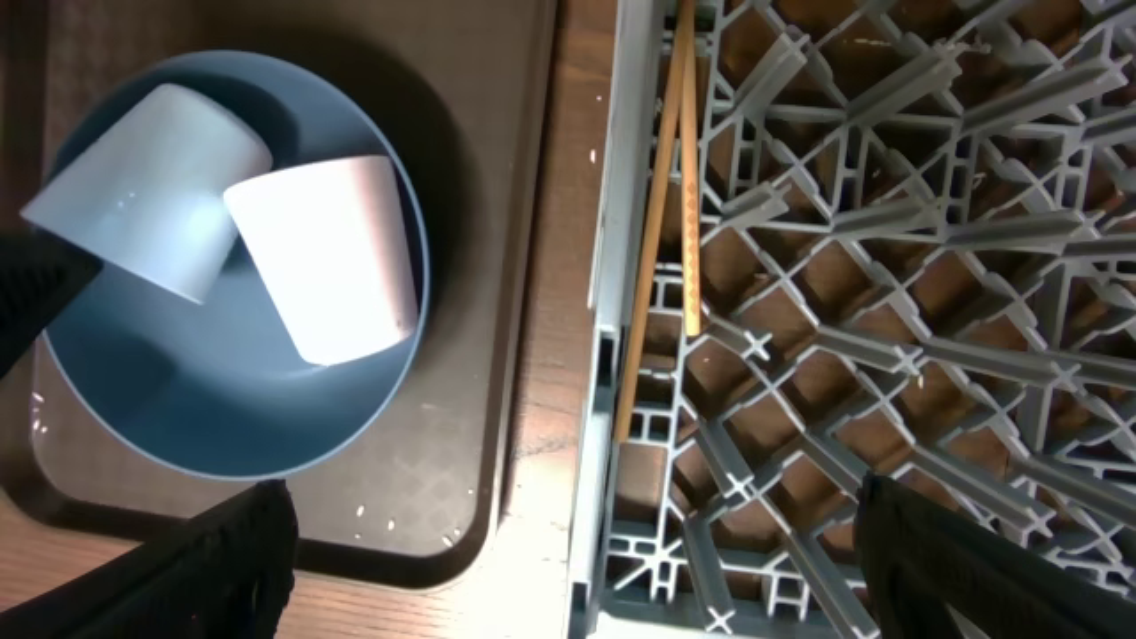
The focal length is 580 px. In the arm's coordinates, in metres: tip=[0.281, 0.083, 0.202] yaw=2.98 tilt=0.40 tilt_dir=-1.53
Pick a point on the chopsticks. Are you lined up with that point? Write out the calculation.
Chopsticks: pixel (691, 213)
Where the gripper would land: (590, 401)
Offset right in the picture ≈ 0.040 m
Offset up in the picture ≈ 0.072 m
Picture right, in the arm's axes = (cos(yaw), sin(yaw)) = (cos(2.98), sin(2.98)) = (-0.987, 0.161)
Picture up, in the arm's axes = (-sin(yaw), cos(yaw)) = (-0.161, -0.987)
Move = offset right × picture right + offset up × picture up = 0.040 × (-0.987, 0.161) + 0.072 × (-0.161, -0.987) = (-0.051, -0.065) m
New position = tip + move = (0.281, 0.083) + (-0.051, -0.065) = (0.230, 0.018) m
Distance to move = √((-0.051)² + (-0.065)²) = 0.083 m
Lined up (within 0.02 m)? 0.083 ≥ 0.02, so no
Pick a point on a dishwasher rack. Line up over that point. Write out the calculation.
Dishwasher rack: pixel (890, 267)
Where the gripper would land: (590, 401)
Offset right in the picture ≈ 0.143 m
Offset up in the picture ≈ 0.053 m
Picture right, in the arm's axes = (cos(yaw), sin(yaw)) = (cos(2.98), sin(2.98)) = (-0.987, 0.161)
Picture up, in the arm's axes = (-sin(yaw), cos(yaw)) = (-0.161, -0.987)
Move = offset right × picture right + offset up × picture up = 0.143 × (-0.987, 0.161) + 0.053 × (-0.161, -0.987) = (-0.150, -0.029) m
New position = tip + move = (0.281, 0.083) + (-0.150, -0.029) = (0.131, 0.054) m
Distance to move = √((-0.150)² + (-0.029)²) = 0.153 m
Lined up before moving (within 0.02 m)? 0.153 ≥ 0.02, so no
